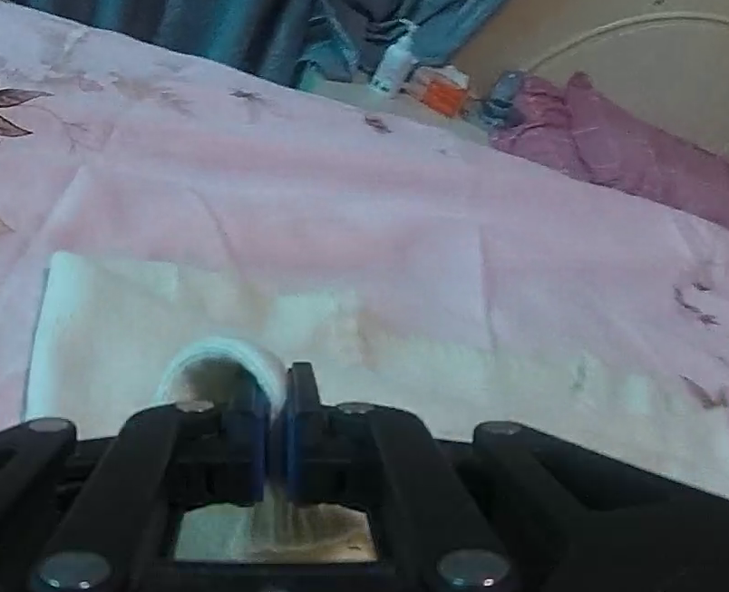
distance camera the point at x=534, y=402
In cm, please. The depth is 34.5 centimetres.
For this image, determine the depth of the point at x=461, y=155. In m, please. 0.511 metres.
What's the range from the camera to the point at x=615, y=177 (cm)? The depth is 147.6 centimetres.
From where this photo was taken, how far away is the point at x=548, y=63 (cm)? 160.5 centimetres or so.
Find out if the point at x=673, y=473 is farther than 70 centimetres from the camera no
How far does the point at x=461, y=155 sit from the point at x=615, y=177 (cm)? ~110.2 centimetres
